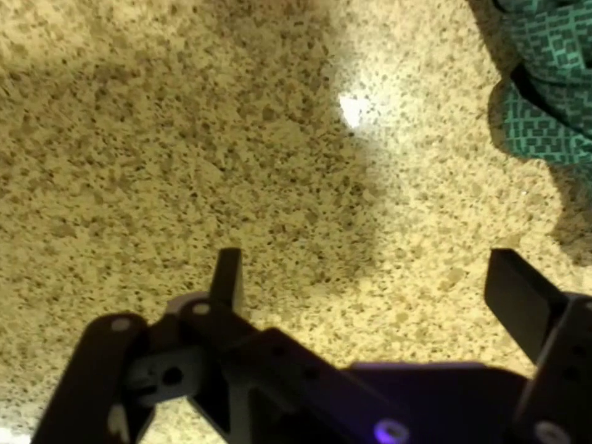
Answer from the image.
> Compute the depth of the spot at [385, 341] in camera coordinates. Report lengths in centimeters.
28.6
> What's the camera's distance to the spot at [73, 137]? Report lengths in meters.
0.240
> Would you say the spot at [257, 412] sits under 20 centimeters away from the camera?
Yes.
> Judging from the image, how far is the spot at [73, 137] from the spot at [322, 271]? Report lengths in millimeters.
158
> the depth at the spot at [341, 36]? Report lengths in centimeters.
24.7
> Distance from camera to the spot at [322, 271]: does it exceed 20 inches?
No.
